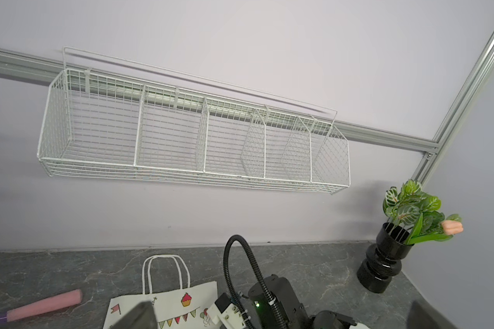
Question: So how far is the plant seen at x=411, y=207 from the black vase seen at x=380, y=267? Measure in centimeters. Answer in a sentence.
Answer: Measured point to point, the plant seen at x=411, y=207 and the black vase seen at x=380, y=267 are 18.0cm apart.

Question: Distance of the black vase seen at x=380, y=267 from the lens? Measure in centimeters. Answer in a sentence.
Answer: The distance from the camera to the black vase seen at x=380, y=267 is 74.0cm.

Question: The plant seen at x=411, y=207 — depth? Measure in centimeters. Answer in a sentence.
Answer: The plant seen at x=411, y=207 has a depth from the camera of 71.2cm.

